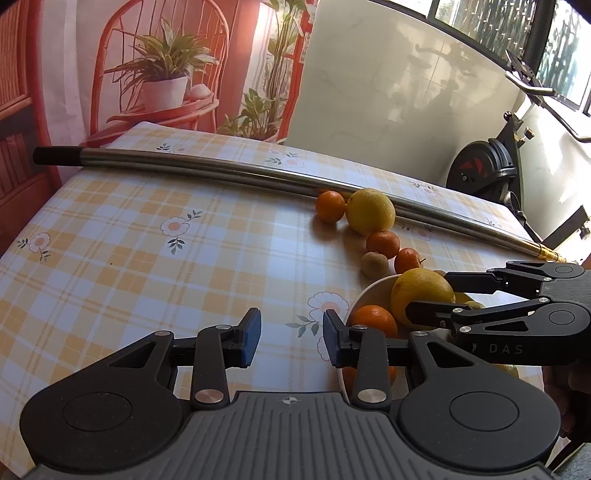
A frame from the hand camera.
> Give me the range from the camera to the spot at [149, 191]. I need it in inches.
12.0 inches
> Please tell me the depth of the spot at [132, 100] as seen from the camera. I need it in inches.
19.4 inches
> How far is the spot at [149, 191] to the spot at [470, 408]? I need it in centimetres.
35.5 centimetres
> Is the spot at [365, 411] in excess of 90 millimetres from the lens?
no
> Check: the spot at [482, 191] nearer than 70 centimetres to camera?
no
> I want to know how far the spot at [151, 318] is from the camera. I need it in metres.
0.195 metres
